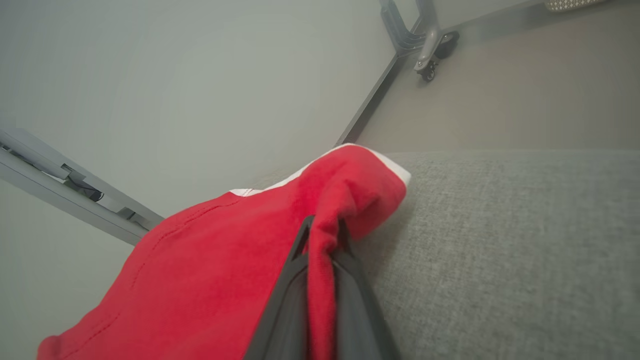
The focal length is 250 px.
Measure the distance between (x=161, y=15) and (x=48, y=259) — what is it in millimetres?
460

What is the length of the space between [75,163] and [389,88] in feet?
3.14

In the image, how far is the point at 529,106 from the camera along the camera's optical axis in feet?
1.85

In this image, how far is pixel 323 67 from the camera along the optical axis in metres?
0.70

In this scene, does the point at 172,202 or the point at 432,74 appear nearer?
the point at 172,202

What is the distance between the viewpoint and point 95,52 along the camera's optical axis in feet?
1.26

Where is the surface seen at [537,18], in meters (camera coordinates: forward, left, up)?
(0.738, -0.688, 0.577)

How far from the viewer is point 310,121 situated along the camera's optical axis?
2.314 feet

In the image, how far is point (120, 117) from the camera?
0.42 meters

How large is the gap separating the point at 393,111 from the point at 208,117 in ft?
2.00

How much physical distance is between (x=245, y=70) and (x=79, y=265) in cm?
49.4

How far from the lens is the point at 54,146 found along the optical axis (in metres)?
0.37

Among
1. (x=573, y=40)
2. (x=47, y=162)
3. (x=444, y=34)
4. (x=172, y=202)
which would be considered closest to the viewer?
(x=47, y=162)

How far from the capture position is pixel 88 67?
38.2 centimetres

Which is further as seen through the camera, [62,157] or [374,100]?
[374,100]

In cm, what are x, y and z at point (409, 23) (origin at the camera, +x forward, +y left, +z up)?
(90.8, -33.3, 66.4)

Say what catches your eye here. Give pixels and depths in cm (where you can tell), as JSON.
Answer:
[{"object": "red garment", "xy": [225, 270]}, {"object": "castor wheel", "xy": [430, 70], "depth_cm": 85.9}]

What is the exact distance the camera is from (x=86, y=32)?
0.37 meters
